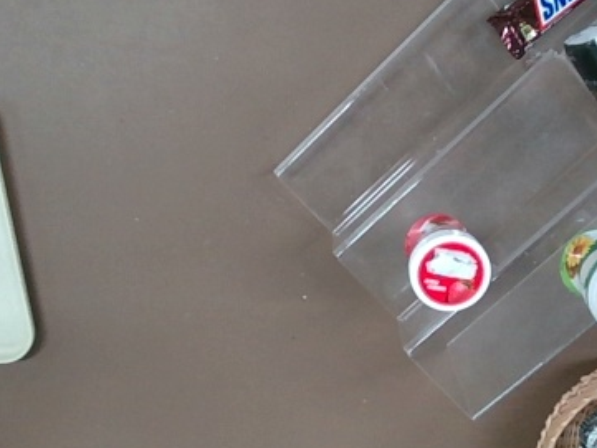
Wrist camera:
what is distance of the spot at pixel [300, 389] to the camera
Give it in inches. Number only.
25
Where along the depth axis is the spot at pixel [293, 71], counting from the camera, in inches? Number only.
23
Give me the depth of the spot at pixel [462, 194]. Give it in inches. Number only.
23
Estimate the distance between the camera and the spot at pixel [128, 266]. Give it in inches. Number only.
25
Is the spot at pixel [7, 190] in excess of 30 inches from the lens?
no
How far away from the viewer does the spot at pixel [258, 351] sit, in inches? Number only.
25
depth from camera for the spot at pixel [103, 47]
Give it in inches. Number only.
23
